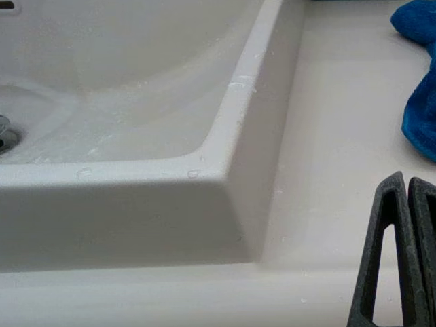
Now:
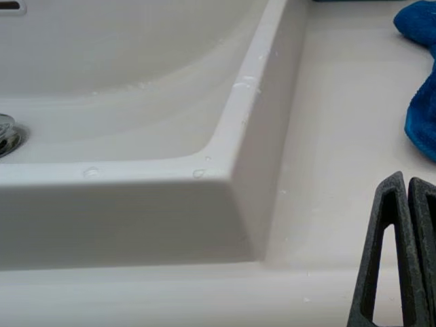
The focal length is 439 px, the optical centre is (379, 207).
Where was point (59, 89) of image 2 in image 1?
[55, 89]
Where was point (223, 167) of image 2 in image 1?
[219, 167]
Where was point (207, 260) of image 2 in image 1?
[203, 261]
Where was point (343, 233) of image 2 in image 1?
[340, 233]
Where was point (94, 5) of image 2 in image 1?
[89, 5]
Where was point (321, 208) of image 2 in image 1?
[318, 208]
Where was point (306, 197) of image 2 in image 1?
[303, 197]
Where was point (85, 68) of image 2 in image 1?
[81, 68]
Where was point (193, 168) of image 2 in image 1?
[188, 168]
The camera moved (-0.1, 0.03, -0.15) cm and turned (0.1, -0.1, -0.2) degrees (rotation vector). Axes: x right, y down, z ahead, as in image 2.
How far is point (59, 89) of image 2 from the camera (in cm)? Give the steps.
Match in image 1: (55, 89)
Lens distortion: too large to triangulate
Estimated depth ~ 46.9 cm
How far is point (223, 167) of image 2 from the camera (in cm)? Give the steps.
Match in image 1: (219, 167)
Lens distortion: small
Without the rotation = (219, 167) rotated by (-0.1, 0.1, 0.2) degrees = (220, 167)
Parallax in x = 220 - 223 = -3 px, too small to triangulate
Estimated depth ~ 19.3 cm
